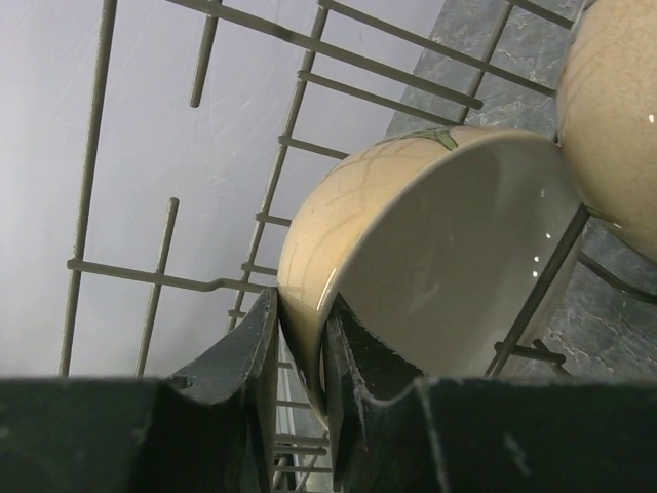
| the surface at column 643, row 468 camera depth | 3.1 cm. |
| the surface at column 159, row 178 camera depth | 57.9 cm. |
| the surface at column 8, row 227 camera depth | 57.8 cm. |
